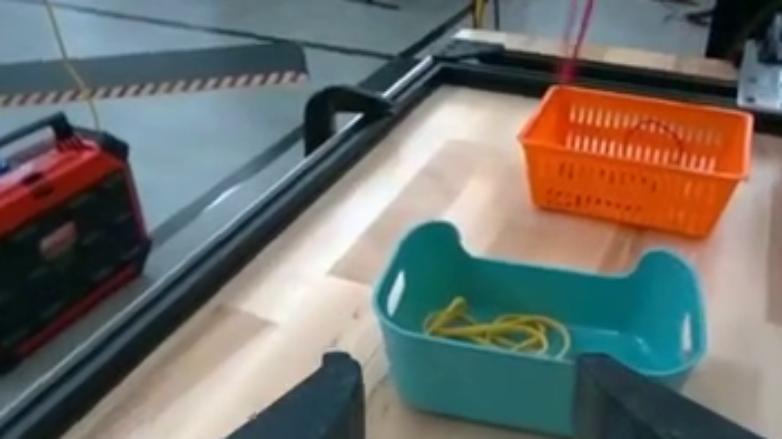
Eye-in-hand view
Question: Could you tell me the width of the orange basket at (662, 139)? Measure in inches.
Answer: Best guess: 5.6 in.

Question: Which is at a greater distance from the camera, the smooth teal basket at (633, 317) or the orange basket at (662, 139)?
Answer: The orange basket is further.

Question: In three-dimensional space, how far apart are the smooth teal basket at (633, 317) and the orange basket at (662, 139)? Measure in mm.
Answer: Looks like 226 mm.

